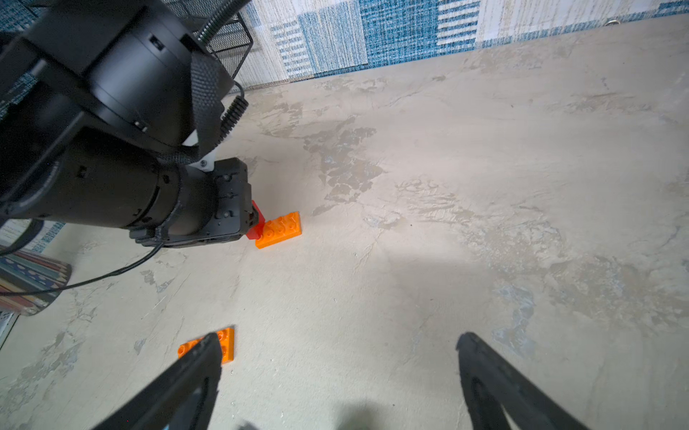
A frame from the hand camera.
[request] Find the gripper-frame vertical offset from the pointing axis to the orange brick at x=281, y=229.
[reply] It's 0.08m down.
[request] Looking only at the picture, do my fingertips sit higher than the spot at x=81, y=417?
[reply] Yes.
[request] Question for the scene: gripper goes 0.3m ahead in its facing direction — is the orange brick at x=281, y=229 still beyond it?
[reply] No
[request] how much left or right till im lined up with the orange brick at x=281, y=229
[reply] For the orange brick at x=281, y=229: 0.08m left.
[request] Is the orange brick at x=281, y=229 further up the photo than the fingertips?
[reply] Yes.
